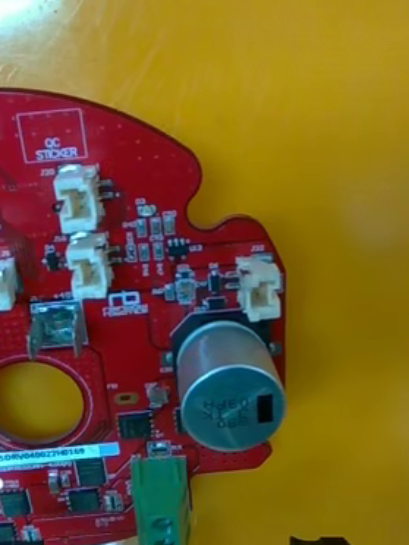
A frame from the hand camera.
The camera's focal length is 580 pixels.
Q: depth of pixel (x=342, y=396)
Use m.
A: Around 0.115m
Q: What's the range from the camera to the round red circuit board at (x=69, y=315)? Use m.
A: Around 0.095m
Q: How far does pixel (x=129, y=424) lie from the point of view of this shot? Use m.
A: Around 0.105m
